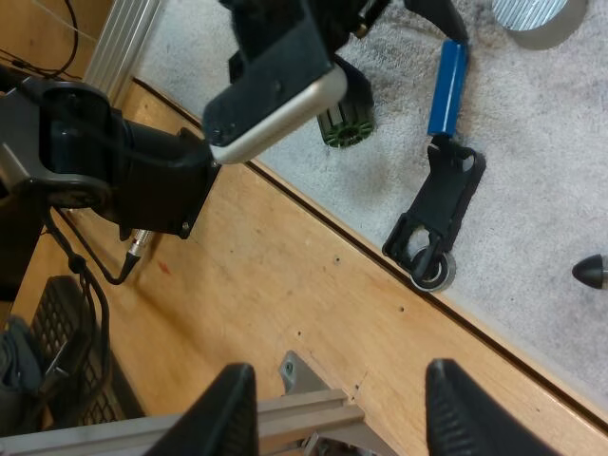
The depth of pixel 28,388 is 0.689 meters.
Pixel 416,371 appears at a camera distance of 0.395 meters.
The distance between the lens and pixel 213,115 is 0.295 meters.
